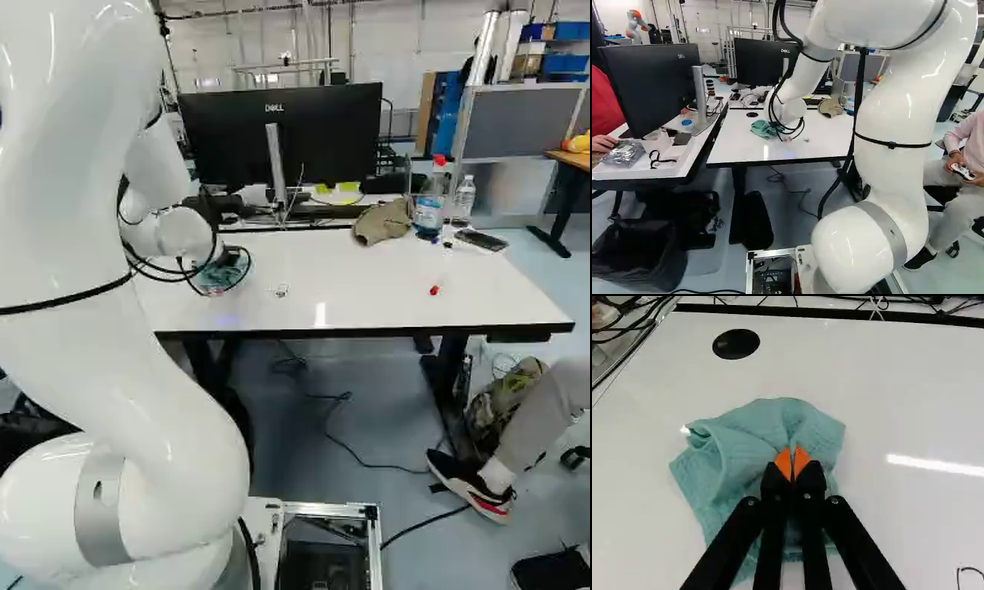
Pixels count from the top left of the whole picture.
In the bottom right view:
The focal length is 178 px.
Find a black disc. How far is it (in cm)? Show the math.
Pixel: (735, 344)
Opposite edges: (712, 344), (759, 344)
Apparent size = 759 - 712 = 47 px
Actual size ≈ 8.8 cm
Depth = focal length × actual size / apparent size = 178 × 8.8 / 47 = 33.3 cm
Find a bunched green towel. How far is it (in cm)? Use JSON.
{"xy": [762, 434], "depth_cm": 19.9}
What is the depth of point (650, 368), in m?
0.303
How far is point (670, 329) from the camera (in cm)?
35.6
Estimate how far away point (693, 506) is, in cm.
18.6
